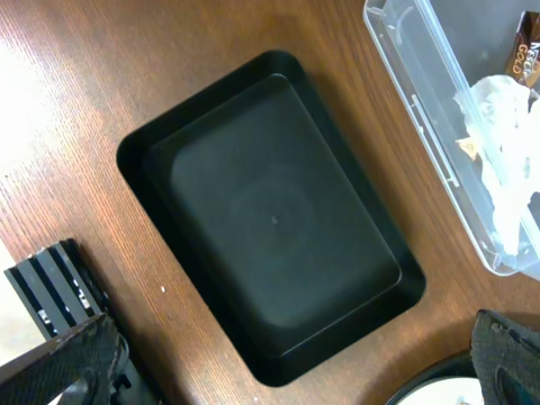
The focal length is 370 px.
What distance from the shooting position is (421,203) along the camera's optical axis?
36.9 centimetres

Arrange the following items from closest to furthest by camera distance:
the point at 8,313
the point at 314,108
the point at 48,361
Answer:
the point at 48,361
the point at 314,108
the point at 8,313

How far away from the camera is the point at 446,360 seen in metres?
0.362

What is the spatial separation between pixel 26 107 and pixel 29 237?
0.417ft

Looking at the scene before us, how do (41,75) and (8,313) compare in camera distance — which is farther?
(8,313)

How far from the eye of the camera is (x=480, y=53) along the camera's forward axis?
355 millimetres

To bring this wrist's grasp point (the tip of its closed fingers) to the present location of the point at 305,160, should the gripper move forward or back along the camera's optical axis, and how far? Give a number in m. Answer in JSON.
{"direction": "forward", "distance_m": 0.271}

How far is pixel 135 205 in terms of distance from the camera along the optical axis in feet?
1.225

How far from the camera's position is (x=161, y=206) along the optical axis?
369 mm

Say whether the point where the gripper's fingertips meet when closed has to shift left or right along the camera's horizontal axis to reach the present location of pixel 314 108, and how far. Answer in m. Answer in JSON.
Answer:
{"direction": "right", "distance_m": 0.037}

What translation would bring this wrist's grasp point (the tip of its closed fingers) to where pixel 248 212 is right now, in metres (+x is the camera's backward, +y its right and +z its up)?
(-0.275, -0.028, 0.024)

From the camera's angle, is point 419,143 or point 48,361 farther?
point 419,143

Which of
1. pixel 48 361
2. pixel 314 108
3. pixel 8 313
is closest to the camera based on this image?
pixel 48 361

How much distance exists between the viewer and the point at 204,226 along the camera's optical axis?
372 mm

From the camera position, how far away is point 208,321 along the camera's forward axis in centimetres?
37.8

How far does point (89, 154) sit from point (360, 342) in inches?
13.15

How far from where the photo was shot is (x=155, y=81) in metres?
0.366

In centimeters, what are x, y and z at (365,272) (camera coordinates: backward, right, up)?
(-37.2, 9.9, -7.3)

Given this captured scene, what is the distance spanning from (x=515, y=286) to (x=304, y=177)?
258 millimetres

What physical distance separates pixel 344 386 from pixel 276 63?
0.336m

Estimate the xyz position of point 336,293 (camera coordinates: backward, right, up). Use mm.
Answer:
(-374, 70, -94)

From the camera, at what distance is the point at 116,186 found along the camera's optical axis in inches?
14.68

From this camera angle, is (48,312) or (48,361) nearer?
(48,361)

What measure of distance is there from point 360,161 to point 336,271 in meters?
0.116

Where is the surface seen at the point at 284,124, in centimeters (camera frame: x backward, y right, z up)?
(-36.4, 1.5, 7.8)

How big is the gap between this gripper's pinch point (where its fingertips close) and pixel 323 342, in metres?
0.299

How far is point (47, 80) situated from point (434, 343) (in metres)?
0.474
